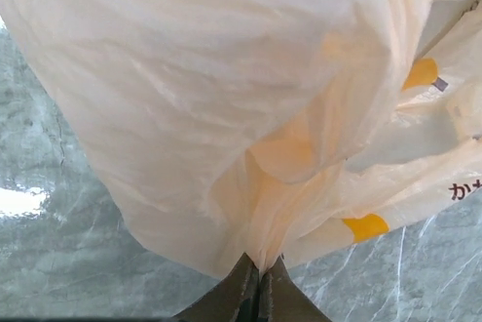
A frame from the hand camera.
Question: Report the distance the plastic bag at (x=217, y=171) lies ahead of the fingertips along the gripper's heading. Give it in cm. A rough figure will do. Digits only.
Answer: 3

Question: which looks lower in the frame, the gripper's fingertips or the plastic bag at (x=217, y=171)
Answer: the gripper's fingertips

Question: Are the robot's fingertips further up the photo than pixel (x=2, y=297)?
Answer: yes

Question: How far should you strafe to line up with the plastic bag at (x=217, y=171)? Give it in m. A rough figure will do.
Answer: 0.02 left

